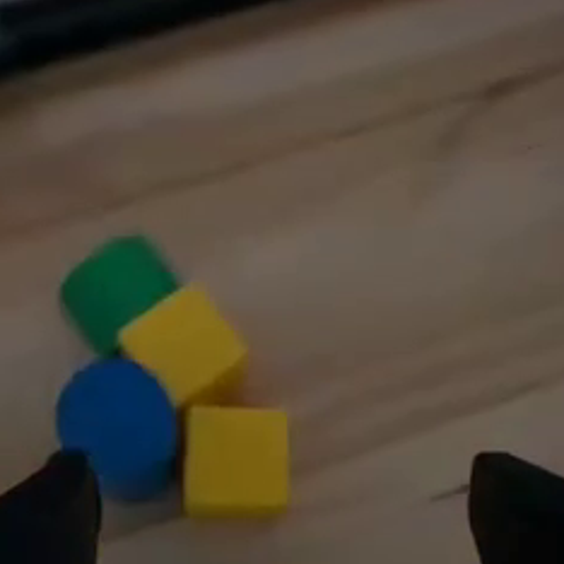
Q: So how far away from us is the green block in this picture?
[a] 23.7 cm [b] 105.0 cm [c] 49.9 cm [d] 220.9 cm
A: [a] 23.7 cm
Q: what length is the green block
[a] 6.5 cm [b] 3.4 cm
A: [b] 3.4 cm
